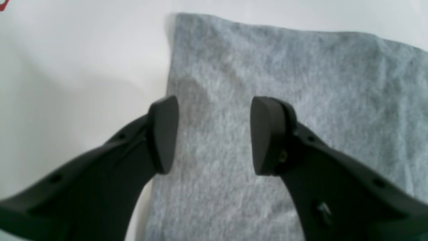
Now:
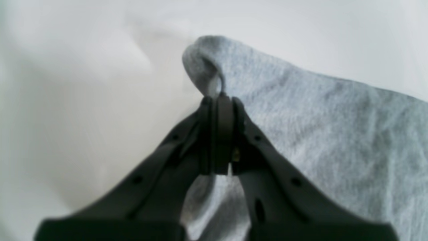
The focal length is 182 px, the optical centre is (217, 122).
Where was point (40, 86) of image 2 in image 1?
[82, 60]
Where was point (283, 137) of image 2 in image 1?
[291, 88]
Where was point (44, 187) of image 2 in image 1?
[90, 141]
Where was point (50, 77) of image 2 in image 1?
[89, 53]
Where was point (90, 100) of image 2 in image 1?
[121, 68]
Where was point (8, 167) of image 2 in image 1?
[61, 127]
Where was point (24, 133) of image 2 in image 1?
[71, 99]
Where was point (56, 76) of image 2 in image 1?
[93, 51]
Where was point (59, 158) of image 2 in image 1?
[100, 117]
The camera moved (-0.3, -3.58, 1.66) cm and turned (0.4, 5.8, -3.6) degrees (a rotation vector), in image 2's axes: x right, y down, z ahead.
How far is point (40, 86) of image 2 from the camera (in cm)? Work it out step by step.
Match in image 1: (82, 60)
Lens distortion: small
Without the rotation = (82, 60) rotated by (-0.4, -5.8, 3.6) degrees = (56, 47)
Parallax in y = 47 - 86 = -39 px
Pixels from centre = 47 - 122 = -75 px
Depth = (focal length · move down - pixels from centre · move ahead) / parallax = (182 · (-3.58) - (-75) · 1.66) / (-39) = (-651.56 - (-124.5)) / (-39) = -527.06 / (-39) = 13.5 cm
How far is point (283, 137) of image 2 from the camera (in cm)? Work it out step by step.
Match in image 1: (291, 88)
Lens distortion: small
Without the rotation = (291, 88) rotated by (-0.4, -5.8, 3.6) degrees = (272, 94)
Parallax in y = 94 - 137 = -43 px
Pixels from centre = 94 - 122 = -28 px
Depth = (focal length · move down - pixels from centre · move ahead) / parallax = (182 · (-3.58) - (-28) · 1.66) / (-43) = (-651.56 - (-46.48)) / (-43) = -605.08 / (-43) = 14.1 cm
